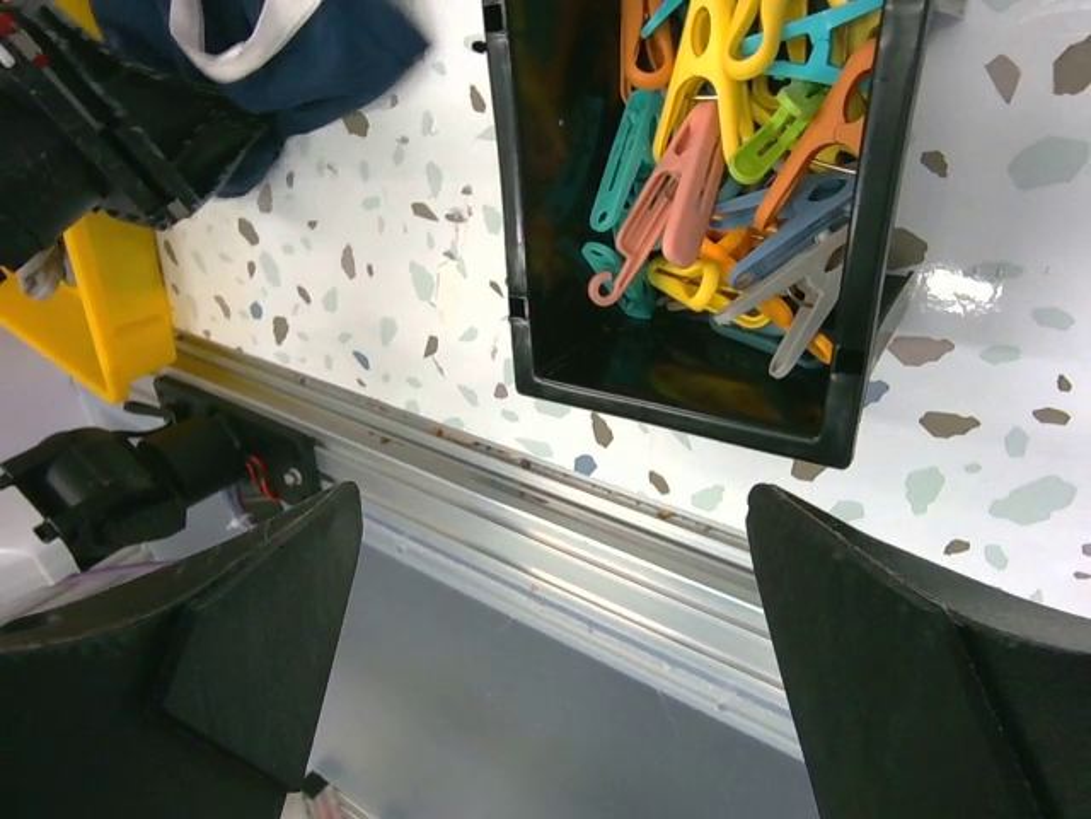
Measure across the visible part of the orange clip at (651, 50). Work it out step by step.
Actual size: about 1.8 cm
Endpoints: (621, 50), (674, 50)
Size in pixels = 674 - 621 = 53 px
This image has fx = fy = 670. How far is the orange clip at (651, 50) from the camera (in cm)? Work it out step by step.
Depth = focal length * actual size / size in pixels = 670 * 1.8 / 53 = 22.8 cm
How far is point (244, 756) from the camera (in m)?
0.094
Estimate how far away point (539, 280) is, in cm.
23.6
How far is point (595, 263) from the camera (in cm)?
25.5
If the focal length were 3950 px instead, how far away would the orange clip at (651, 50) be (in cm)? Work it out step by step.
Depth = focal length * actual size / size in pixels = 3950 * 1.8 / 53 = 134.2 cm
